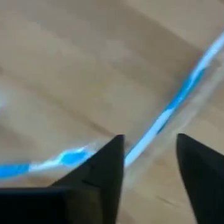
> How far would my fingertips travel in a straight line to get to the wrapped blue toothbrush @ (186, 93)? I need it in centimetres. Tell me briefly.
The wrapped blue toothbrush @ (186, 93) is 6.8 centimetres away.
